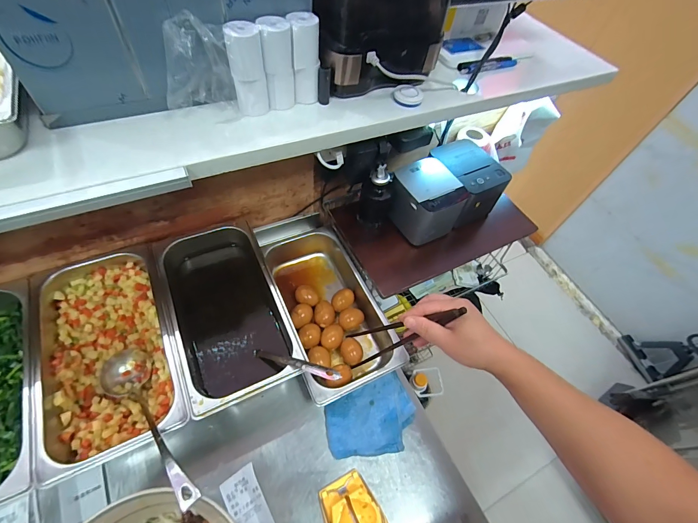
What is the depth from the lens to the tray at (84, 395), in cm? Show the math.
Edges: (108, 256), (110, 457)
Actual size across the line of sight ≈ 31.9 cm
Size in pixels = √((110 - 108)² + (457 - 256)²) = 201 px
Focal length ≈ 340 px
Distance from the camera = focal length × actual size / size in pixels = 340 × 31.9 / 201 = 54.0 cm
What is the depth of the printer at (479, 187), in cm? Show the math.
Edges: (457, 140), (483, 218)
Actual size across the line of sight ≈ 17.5 cm
Size in pixels = √((483 - 457)² + (218 - 140)²) = 82 px
Distance from the camera = focal length × actual size / size in pixels = 340 × 17.5 / 82 = 72.6 cm
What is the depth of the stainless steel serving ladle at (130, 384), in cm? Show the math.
Edges: (122, 351), (184, 514)
Actual size across the line of sight ≈ 23.9 cm
Size in pixels = √((184 - 122)² + (514 - 351)²) = 174 px
Distance from the camera = focal length × actual size / size in pixels = 340 × 23.9 / 174 = 46.7 cm
